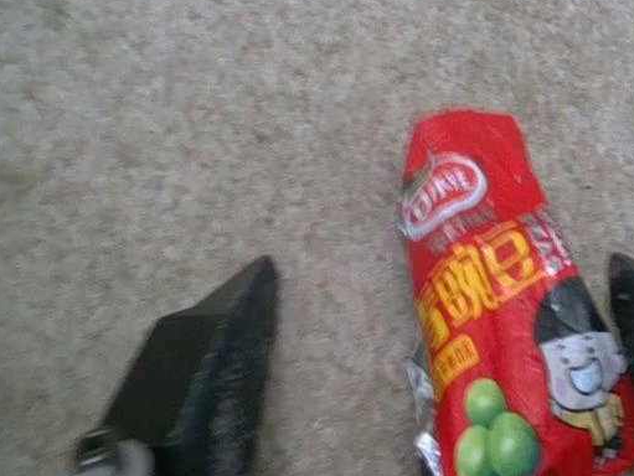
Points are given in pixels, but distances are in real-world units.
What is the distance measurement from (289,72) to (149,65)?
3.6cm

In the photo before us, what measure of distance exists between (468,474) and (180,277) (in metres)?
0.074

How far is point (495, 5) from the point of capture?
169 millimetres

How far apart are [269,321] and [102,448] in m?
0.052

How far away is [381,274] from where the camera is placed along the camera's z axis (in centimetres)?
14.6

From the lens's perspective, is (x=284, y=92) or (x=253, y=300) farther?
(x=284, y=92)

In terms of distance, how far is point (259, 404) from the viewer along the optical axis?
0.118 m

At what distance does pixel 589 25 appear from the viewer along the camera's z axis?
166mm

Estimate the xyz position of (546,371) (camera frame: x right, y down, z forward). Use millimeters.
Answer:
(46, 20, 116)

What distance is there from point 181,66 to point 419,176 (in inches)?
2.70

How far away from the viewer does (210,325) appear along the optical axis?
0.106 metres

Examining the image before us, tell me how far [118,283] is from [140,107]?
0.036m

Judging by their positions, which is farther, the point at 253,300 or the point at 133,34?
the point at 133,34

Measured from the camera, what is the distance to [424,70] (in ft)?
0.536

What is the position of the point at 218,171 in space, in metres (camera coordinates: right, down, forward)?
(-0.023, -0.012, 0.155)

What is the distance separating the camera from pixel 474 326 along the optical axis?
0.396 feet

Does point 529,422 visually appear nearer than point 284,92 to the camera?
Yes

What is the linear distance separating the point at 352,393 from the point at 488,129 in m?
0.056

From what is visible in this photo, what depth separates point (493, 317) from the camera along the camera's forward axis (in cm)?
12.0

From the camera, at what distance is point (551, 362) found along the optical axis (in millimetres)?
116

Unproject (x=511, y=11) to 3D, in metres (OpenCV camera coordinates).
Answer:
(0.055, -0.048, 0.168)
